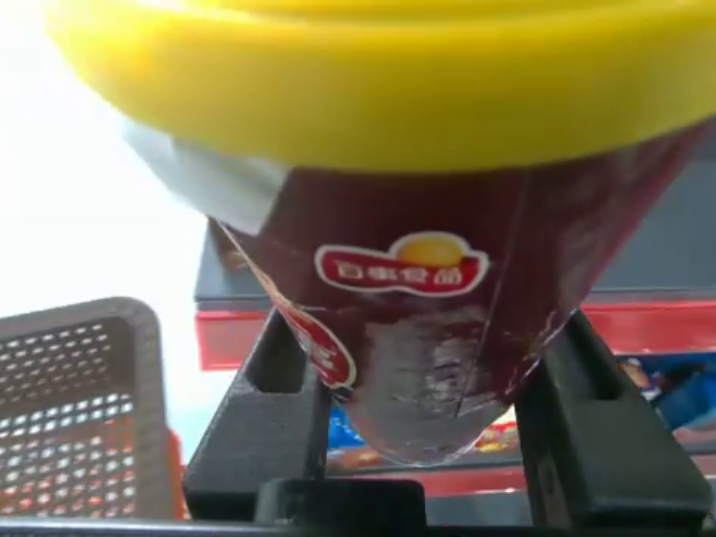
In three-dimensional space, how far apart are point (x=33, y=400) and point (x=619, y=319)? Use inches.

about 17.3 inches

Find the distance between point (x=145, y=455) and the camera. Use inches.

about 11.8 inches

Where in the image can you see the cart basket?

(x=35, y=396)

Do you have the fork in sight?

no

